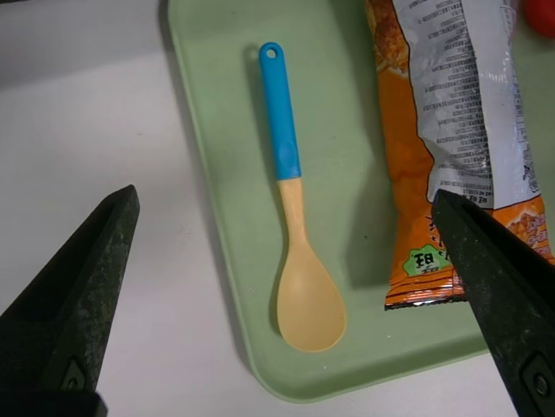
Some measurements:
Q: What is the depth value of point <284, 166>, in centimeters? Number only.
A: 22.9
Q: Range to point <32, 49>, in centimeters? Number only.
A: 22.7
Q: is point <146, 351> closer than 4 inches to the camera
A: no
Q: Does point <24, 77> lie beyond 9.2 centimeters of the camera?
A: yes
